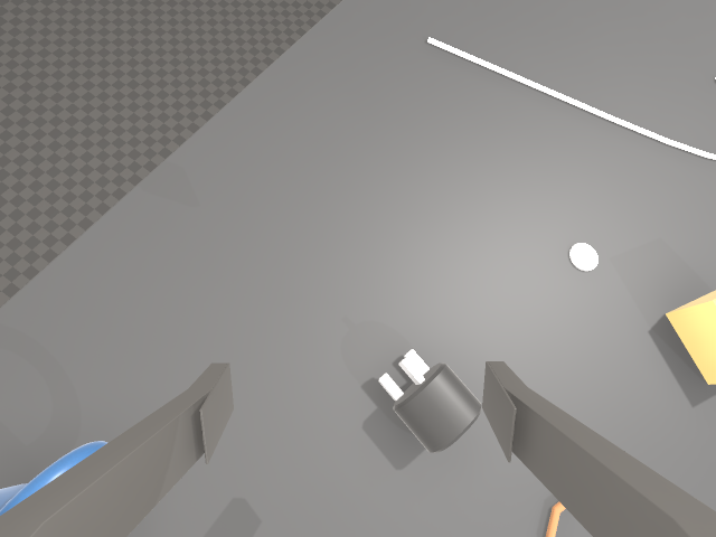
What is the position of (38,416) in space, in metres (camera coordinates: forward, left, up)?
(0.232, 0.170, -0.079)

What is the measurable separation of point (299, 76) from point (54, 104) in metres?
1.150

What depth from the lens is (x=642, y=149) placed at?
36.4cm

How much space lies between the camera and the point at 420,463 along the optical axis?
0.254 meters

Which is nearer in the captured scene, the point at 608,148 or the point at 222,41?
the point at 608,148

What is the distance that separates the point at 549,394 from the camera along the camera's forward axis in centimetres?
28.1

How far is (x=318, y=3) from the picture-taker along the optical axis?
1413 millimetres

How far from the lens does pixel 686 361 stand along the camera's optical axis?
304 millimetres

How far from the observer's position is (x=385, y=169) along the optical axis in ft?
1.041

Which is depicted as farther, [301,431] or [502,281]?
[502,281]

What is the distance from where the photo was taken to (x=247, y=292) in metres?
0.272

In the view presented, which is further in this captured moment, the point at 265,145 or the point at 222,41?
the point at 222,41

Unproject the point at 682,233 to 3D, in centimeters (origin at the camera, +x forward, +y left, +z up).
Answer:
(34.1, -25.4, 2.8)

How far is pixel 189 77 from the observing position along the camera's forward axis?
1.243m

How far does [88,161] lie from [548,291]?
1.187m

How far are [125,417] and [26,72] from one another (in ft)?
4.419

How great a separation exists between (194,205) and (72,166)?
41.16 inches

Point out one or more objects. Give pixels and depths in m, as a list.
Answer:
- plug (433, 403): 0.232 m
- coin (584, 256): 0.317 m
